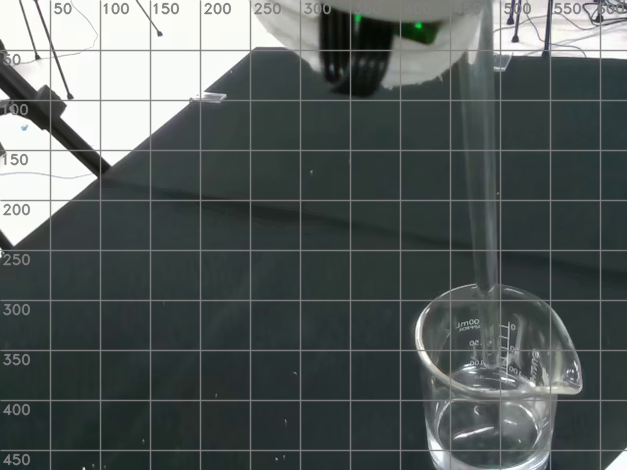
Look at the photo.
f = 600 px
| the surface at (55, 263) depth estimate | 541 millimetres |
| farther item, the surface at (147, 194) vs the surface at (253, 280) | the surface at (147, 194) |
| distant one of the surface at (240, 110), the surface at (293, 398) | the surface at (240, 110) |
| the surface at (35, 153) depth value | 2382 millimetres |
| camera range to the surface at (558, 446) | 337 millimetres |
